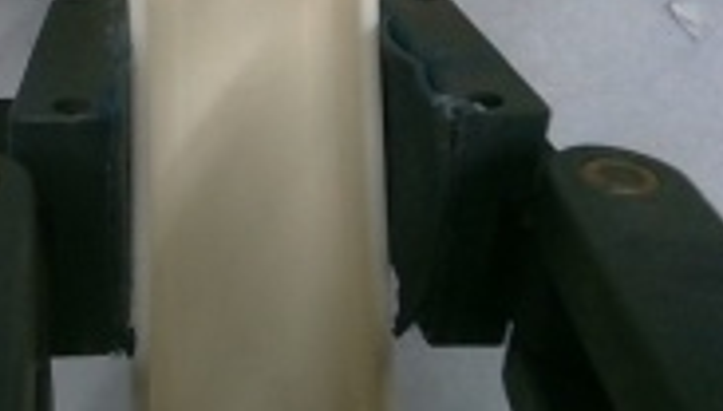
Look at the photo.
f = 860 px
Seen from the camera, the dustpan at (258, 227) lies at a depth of 3.8 in.
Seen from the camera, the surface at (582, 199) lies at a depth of 2.8 in.
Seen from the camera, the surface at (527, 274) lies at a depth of 3.1 in.
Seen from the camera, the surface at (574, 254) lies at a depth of 2.7 in.
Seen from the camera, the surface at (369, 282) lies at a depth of 3.7 in.
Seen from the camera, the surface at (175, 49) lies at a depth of 3.7 in.
